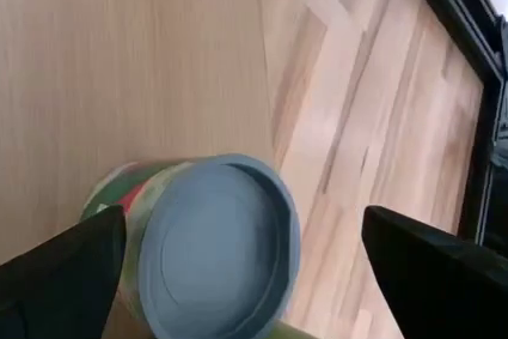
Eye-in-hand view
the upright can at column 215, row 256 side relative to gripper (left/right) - left
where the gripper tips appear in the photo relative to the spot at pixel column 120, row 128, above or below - below
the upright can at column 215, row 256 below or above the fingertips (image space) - below
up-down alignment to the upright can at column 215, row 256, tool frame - down 0.024 m
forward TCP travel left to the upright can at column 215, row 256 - 0.016 m
